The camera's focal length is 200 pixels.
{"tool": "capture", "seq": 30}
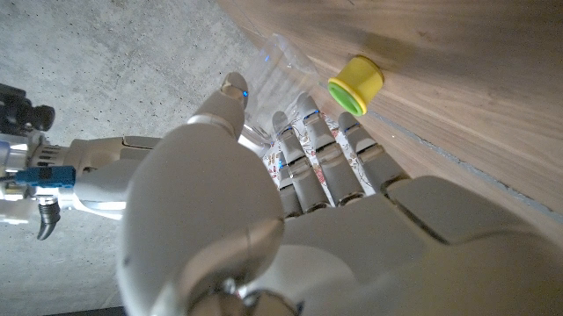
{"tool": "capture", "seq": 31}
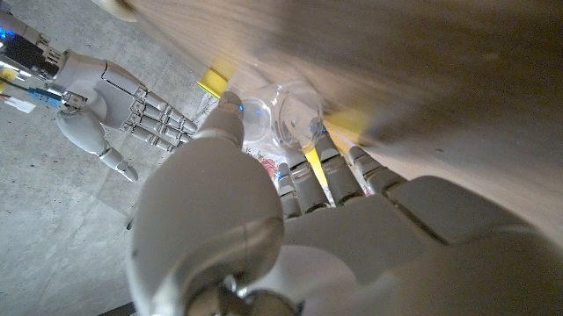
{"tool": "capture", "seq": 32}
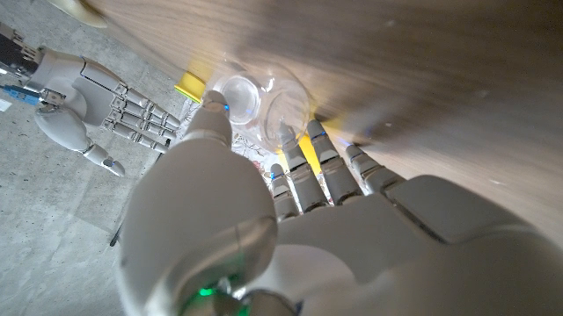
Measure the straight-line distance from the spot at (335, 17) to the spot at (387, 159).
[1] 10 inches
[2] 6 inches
[2]

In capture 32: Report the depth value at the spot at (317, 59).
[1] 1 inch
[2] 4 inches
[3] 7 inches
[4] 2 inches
[2]

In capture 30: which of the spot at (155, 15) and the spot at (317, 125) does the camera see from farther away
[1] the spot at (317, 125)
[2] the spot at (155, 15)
[2]

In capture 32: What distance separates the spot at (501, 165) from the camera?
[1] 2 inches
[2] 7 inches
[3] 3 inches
[3]

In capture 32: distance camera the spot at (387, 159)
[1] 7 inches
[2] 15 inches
[1]

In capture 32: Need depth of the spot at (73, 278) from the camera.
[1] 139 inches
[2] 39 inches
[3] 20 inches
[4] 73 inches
[2]

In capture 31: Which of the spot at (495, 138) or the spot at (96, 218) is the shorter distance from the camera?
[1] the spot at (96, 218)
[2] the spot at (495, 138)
[2]

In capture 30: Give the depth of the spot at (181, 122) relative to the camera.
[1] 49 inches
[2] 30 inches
[2]

